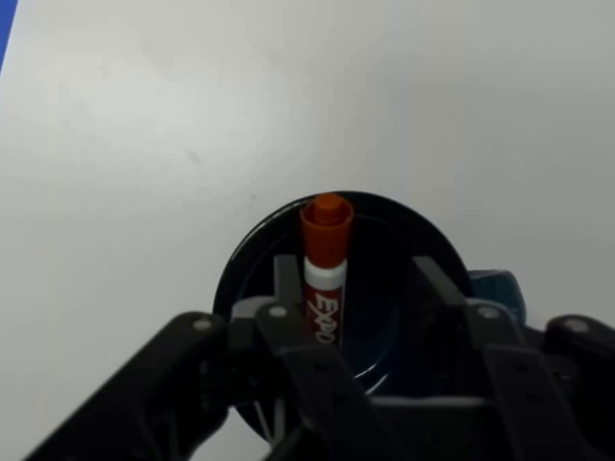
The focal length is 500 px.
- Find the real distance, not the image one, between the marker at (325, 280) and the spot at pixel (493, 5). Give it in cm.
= 21
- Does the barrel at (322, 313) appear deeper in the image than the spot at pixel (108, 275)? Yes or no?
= no
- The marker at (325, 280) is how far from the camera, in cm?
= 20
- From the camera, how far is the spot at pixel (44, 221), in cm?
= 28
